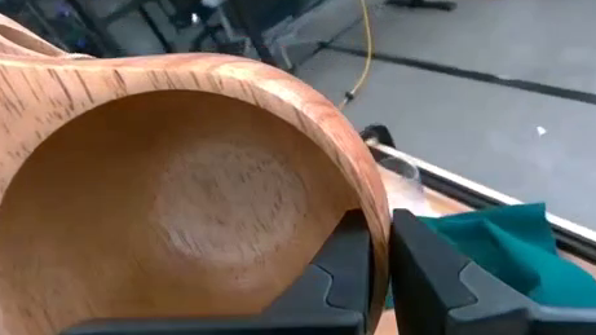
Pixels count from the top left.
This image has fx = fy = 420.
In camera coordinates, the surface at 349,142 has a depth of 9 cm.
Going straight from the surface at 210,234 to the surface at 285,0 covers 357 cm.
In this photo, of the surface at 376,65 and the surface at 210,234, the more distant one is the surface at 376,65.
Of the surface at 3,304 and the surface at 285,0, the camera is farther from the surface at 285,0.
